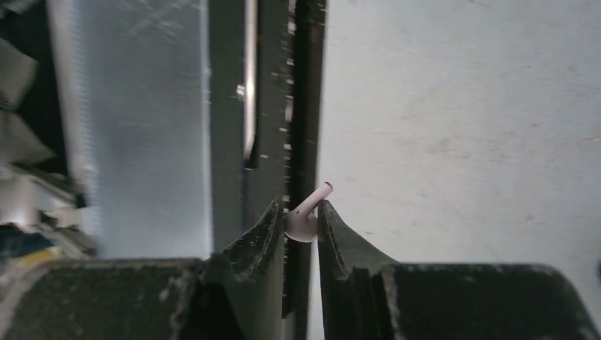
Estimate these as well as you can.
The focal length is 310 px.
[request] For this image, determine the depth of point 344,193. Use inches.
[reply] Point 344,193 sits about 11.0 inches away.
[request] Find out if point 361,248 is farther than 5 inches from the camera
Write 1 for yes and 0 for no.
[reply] 0
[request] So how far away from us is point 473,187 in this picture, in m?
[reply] Around 0.217 metres.
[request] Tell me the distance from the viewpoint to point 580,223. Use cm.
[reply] Roughly 18.7 centimetres from the viewpoint.
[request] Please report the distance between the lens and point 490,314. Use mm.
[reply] Its depth is about 31 millimetres.
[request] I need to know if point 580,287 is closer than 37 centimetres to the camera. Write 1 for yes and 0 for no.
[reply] 1
